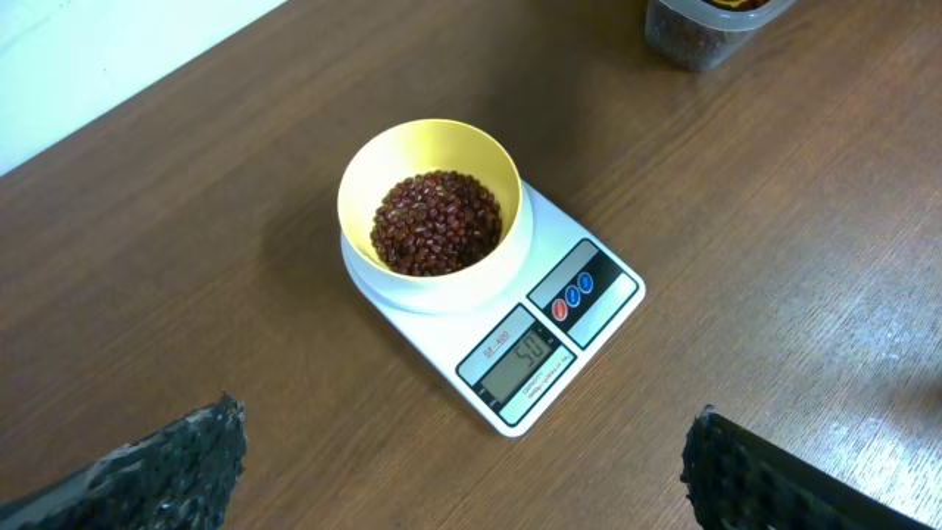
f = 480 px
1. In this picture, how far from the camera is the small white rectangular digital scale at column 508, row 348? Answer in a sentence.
Measured from the camera, the small white rectangular digital scale is 13.1 inches away.
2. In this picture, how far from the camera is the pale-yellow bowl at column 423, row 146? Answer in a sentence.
Measured from the camera, the pale-yellow bowl is 13.6 inches away.
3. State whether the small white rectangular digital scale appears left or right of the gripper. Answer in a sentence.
Relative to the gripper, the small white rectangular digital scale is on the right.
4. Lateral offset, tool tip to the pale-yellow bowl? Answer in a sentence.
Centering the tool tip on the pale-yellow bowl calls for a sideways translation of 1.4 inches left.
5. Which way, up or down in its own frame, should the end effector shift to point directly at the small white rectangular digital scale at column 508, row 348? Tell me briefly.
It's down.
